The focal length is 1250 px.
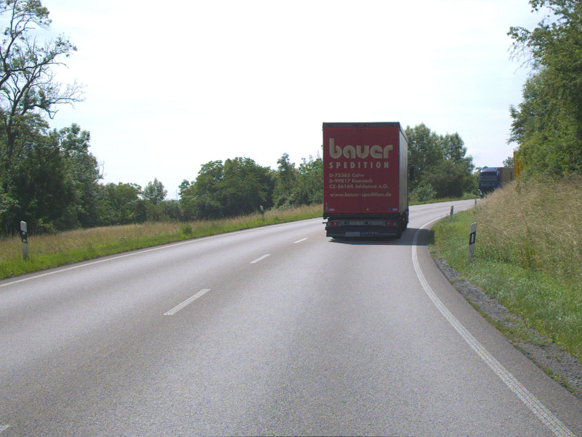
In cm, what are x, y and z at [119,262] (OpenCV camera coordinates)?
(-390, 99, 2852)

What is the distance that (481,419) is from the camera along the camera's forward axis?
8464 mm

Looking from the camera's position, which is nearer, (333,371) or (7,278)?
(333,371)

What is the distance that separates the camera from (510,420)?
865 centimetres

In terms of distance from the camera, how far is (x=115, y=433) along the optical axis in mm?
8024

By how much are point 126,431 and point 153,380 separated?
7.19ft

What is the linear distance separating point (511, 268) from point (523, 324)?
8.40 meters

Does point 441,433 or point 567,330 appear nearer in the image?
point 441,433

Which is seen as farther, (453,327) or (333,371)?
(453,327)

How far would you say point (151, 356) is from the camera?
39.1 feet

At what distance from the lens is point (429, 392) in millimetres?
9677

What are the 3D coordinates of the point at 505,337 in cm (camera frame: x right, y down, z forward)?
(235, 129, 1366)

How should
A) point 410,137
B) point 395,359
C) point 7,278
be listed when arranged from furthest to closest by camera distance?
point 410,137 → point 7,278 → point 395,359

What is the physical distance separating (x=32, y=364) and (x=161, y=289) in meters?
8.60

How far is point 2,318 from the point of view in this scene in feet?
51.1

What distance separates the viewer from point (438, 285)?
2124 centimetres

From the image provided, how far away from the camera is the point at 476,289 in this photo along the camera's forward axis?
20.6 m

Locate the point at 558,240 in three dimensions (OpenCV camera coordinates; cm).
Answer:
(576, 48, 2682)

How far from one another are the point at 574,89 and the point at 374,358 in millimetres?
24539

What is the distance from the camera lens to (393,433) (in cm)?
810

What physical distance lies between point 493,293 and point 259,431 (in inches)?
476

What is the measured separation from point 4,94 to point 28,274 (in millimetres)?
56690

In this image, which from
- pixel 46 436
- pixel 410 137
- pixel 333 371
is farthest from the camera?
pixel 410 137
